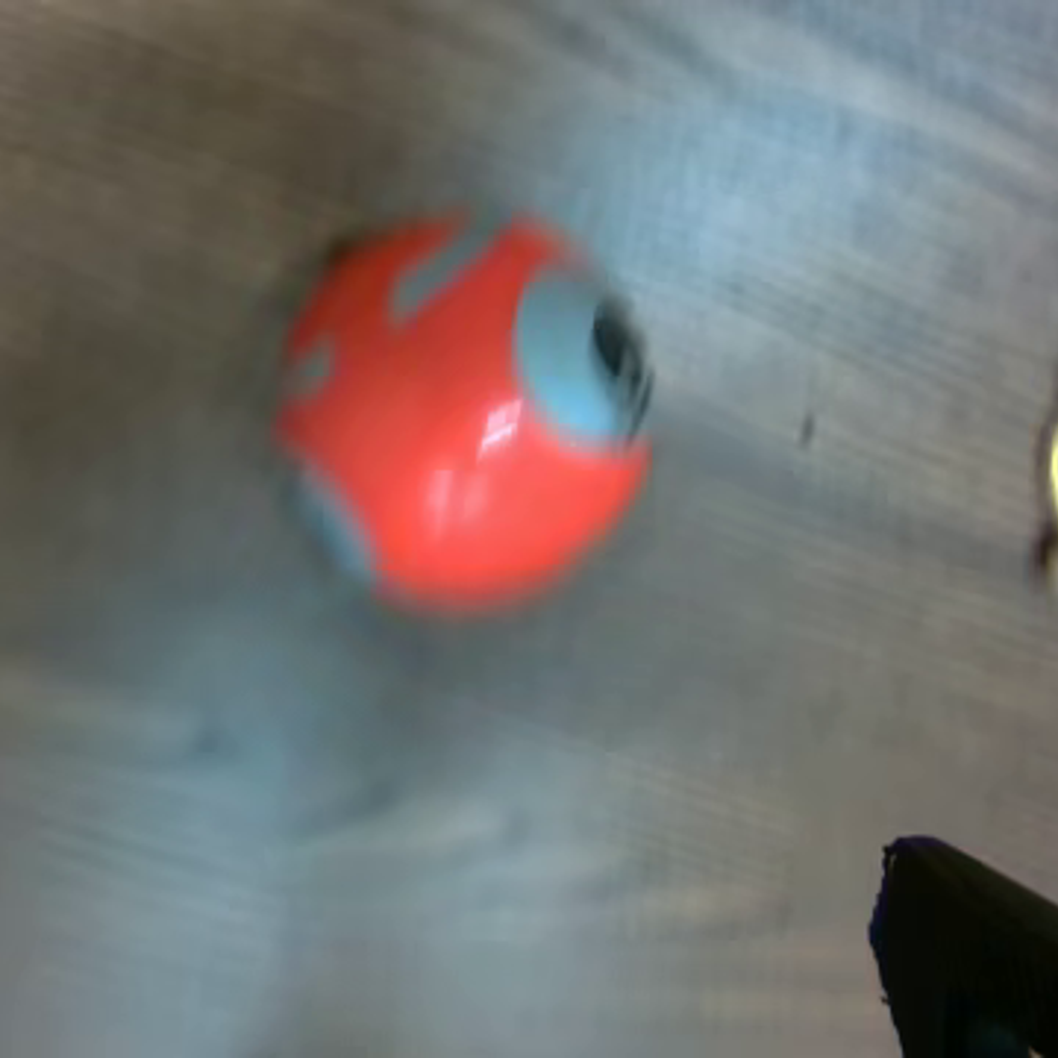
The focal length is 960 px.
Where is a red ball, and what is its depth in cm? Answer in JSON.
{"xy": [465, 365], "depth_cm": 12.3}
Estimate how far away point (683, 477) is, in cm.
18.5
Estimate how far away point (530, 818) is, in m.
0.21
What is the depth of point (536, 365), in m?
0.12
